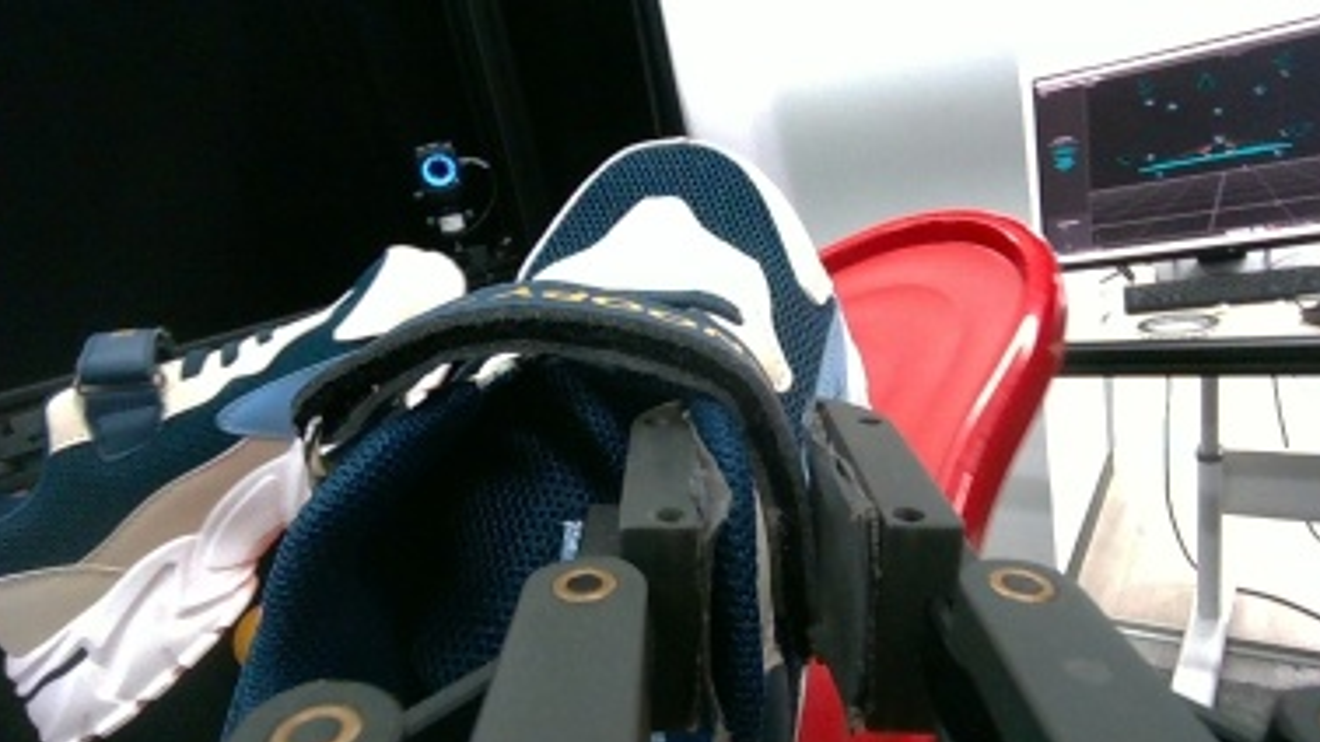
Question: In the camera's image, would moving the sneaker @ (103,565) straight to the right head it toward the monitor?
a. no
b. yes
Answer: b.

Question: Which way, rightward or leftward in the camera's view, must the monitor be slid to knock into the sneaker?
a. leftward
b. rightward
Answer: a.

